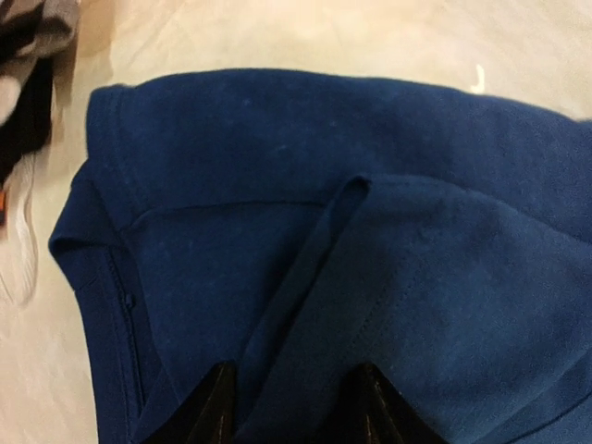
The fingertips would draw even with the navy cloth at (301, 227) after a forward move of 3.1cm.
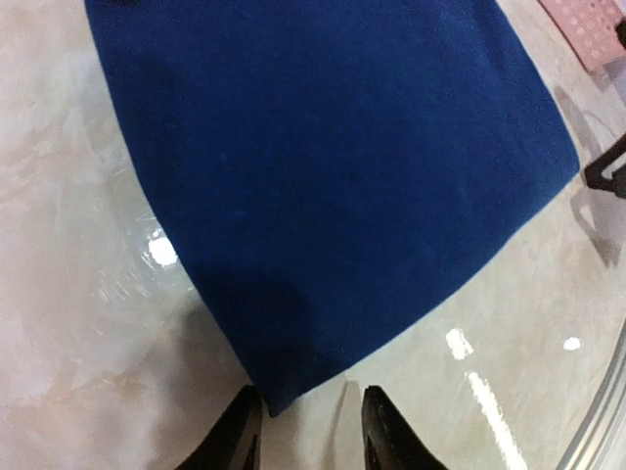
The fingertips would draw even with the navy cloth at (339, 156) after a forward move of 5.5cm.
